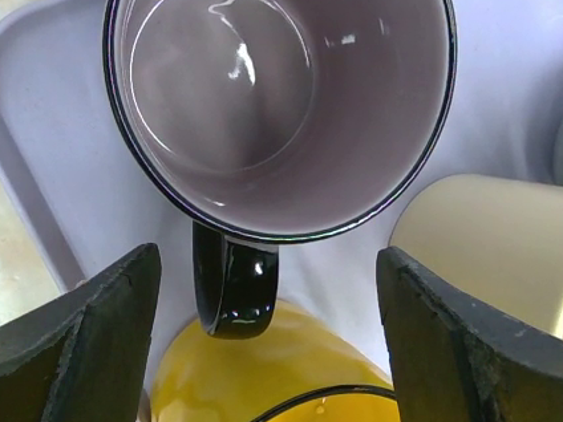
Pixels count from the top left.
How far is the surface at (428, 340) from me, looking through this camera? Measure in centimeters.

10.4 cm from the camera.

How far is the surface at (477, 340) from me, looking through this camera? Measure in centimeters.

8.3 cm from the camera.

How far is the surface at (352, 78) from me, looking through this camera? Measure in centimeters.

17.4 cm from the camera.

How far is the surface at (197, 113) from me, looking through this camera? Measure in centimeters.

19.5 cm from the camera.

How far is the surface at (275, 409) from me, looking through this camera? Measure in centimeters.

13.5 cm from the camera.

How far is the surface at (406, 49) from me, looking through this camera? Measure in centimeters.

14.6 cm from the camera.

